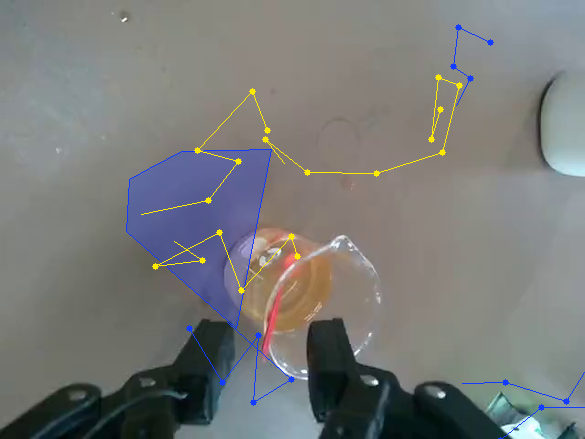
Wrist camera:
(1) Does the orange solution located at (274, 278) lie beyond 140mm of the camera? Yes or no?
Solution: Yes.
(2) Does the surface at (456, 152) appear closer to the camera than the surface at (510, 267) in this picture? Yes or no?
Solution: Yes.
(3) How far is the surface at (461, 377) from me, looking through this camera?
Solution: 422mm.
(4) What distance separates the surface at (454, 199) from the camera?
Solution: 366mm.
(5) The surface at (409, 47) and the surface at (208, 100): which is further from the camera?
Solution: The surface at (409, 47).
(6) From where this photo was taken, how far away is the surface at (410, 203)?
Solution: 340mm.
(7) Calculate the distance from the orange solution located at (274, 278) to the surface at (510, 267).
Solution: 356mm.
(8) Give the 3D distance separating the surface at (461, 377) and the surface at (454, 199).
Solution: 220mm.
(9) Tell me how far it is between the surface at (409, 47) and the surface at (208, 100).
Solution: 187mm.
